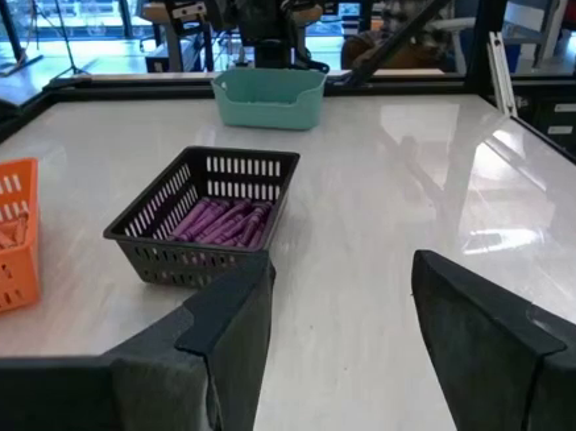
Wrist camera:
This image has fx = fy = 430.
More than 200 mm wide: is that true of the teal basket at (280, 88)? True or false? False.
Report the depth value at the teal basket at (280, 88). Use mm. 678 mm.
Find the distance between the black basket at (218, 173) and the camera. Use mm. 433 mm.
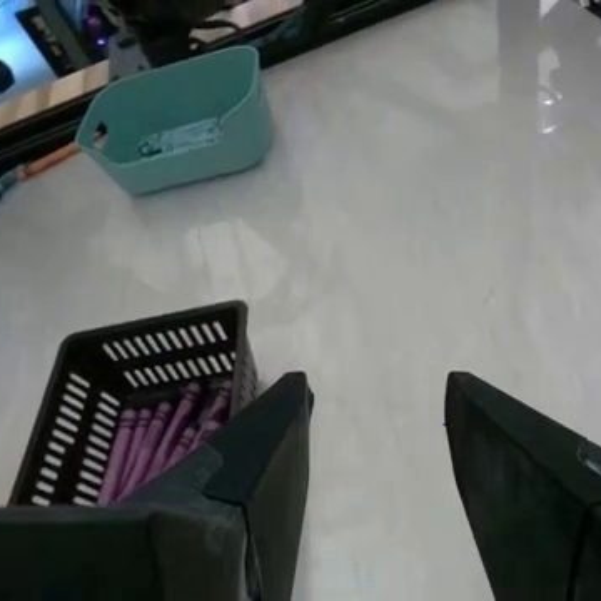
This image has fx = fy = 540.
Report the depth value at the purple crayon at (127, 419). Use mm. 318 mm.
Find the distance between the teal basket at (182, 116) and the camera. Use mm. 517 mm.
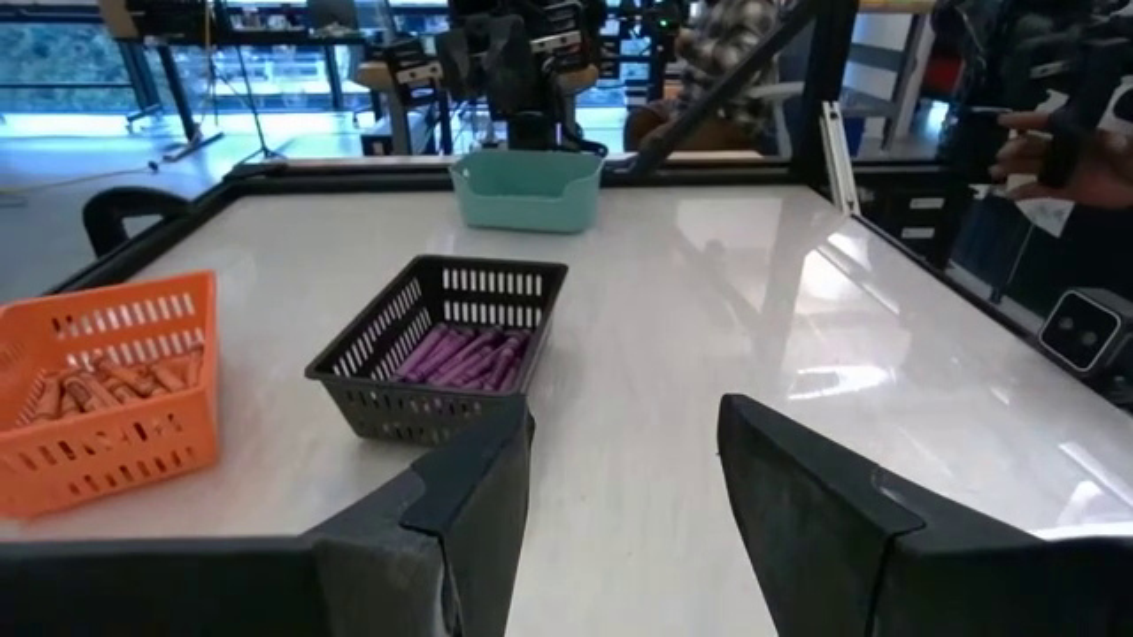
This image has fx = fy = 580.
Report the depth value at the black basket at (457, 291). Use mm. 432 mm.
Find the distance between the orange basket at (77, 459) and the camera. Use mm. 284 mm.
